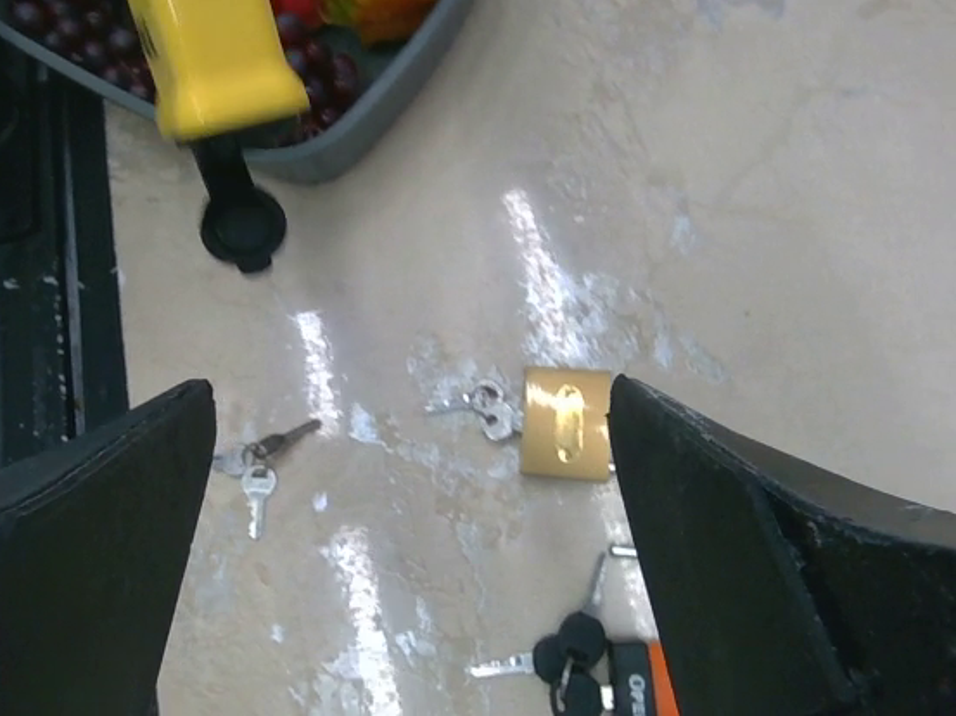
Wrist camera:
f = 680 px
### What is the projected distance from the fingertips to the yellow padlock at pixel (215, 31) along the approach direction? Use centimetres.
~4.2 centimetres

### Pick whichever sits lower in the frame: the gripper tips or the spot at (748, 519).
the spot at (748, 519)

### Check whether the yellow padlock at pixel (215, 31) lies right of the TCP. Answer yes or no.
no

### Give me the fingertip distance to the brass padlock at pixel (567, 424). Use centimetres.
~21.9 centimetres

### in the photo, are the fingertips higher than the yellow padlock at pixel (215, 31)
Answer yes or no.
no

